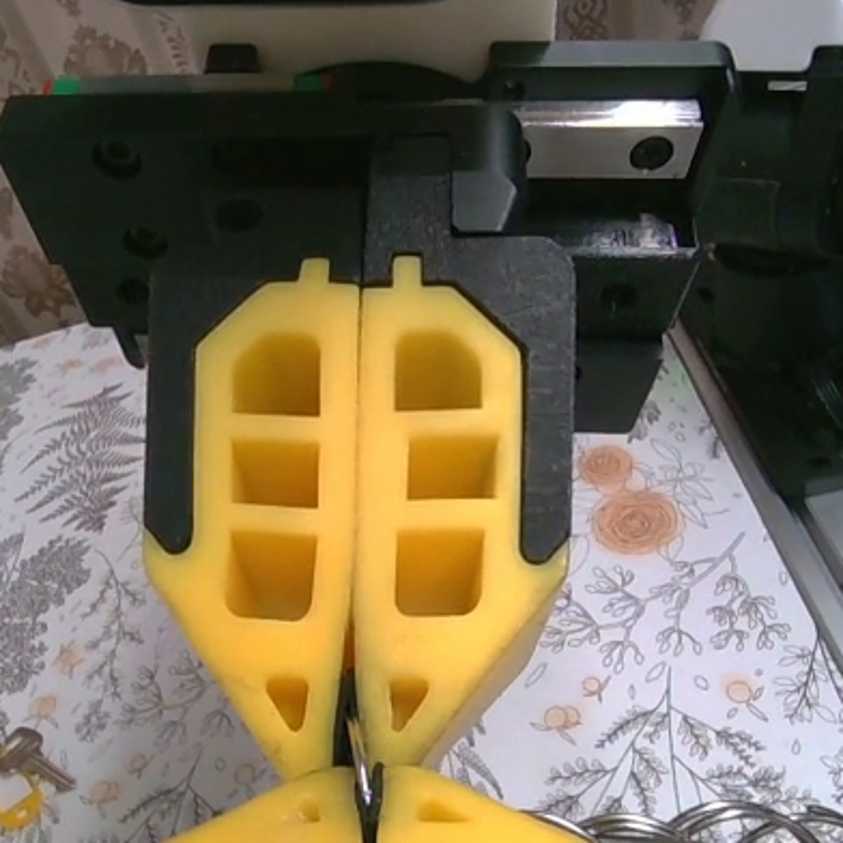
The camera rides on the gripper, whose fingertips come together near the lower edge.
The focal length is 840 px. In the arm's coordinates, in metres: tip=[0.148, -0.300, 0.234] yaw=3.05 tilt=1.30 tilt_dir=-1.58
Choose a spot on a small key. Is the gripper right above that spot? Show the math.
Small key: at (18, 751)
Where the gripper would land: below the picture
Gap right in the picture ≈ -0.241 m
Gap up in the picture ≈ 0.170 m
Picture right, in the arm's axes = (cos(yaw), sin(yaw)) = (cos(3.05), sin(3.05)) = (-0.996, 0.091)
Picture up, in the arm's axes = (-sin(yaw), cos(yaw)) = (-0.091, -0.996)
Move = gap right * picture right + gap up * picture up = -0.241 * (-0.996, 0.091) + 0.170 * (-0.091, -0.996) = (0.225, -0.191) m
Goal = tip + move = (0.148, -0.300) + (0.225, -0.191) = (0.373, -0.491) m
Distance to move = sqrt(0.225^2 + (-0.191)^2) = 0.295 m
Lined up (within 0.02 m)? 0.295 >= 0.02, so no
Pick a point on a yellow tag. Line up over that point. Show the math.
Yellow tag: at (13, 816)
Where the gripper would land: below the picture
Gap right in the picture ≈ -0.234 m
Gap up in the picture ≈ 0.137 m
Picture right, in the arm's axes = (cos(yaw), sin(yaw)) = (cos(3.05), sin(3.05)) = (-0.996, 0.091)
Picture up, in the arm's axes = (-sin(yaw), cos(yaw)) = (-0.091, -0.996)
Move = gap right * picture right + gap up * picture up = -0.234 * (-0.996, 0.091) + 0.137 * (-0.091, -0.996) = (0.221, -0.158) m
Goal = tip + move = (0.148, -0.300) + (0.221, -0.158) = (0.369, -0.458) m
Distance to move = sqrt(0.221^2 + (-0.158)^2) = 0.272 m
Lined up before moving (within 0.02 m)? 0.272 >= 0.02, so no
